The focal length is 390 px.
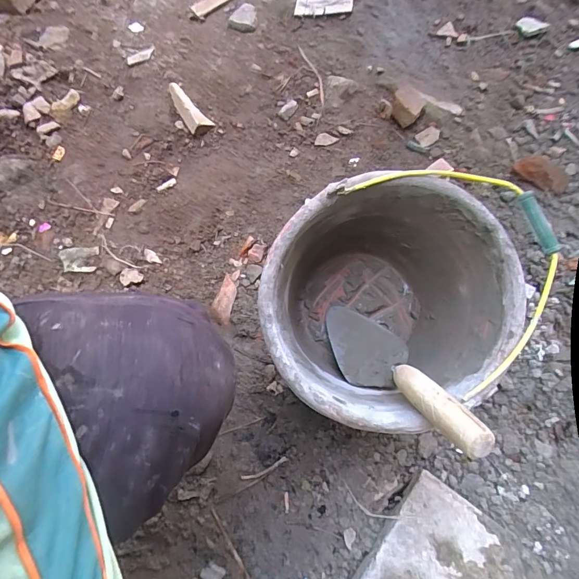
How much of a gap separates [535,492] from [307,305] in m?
0.39

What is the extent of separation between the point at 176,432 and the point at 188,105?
71.5 centimetres

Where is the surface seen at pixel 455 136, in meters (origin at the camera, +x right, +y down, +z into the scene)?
(0.320, -0.296, 0.753)

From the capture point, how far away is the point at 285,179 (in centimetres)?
74.3

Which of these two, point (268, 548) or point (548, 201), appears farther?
point (548, 201)

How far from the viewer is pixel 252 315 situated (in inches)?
24.41

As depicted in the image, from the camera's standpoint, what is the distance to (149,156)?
76.5cm

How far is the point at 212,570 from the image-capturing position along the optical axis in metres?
0.50

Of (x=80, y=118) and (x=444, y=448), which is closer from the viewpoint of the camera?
(x=444, y=448)

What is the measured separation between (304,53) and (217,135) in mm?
286

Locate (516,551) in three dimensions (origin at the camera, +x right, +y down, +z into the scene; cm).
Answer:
(26.6, 30.8, 45.8)

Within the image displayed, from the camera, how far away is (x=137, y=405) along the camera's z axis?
9.64 inches

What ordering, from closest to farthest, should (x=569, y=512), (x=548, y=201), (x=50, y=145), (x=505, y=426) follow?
1. (x=569, y=512)
2. (x=505, y=426)
3. (x=548, y=201)
4. (x=50, y=145)

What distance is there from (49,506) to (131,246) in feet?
1.79

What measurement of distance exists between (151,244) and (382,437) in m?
0.50

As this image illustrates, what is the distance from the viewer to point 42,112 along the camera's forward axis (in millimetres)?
806

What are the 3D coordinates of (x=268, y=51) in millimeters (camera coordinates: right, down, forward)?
(-45, -521, 855)

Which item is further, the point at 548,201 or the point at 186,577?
the point at 548,201

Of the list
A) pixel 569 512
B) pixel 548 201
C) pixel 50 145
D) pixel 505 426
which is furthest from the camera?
pixel 50 145

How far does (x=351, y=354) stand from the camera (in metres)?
0.54

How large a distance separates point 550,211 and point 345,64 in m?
0.49

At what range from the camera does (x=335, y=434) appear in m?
0.56

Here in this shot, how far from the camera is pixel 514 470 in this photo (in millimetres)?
516
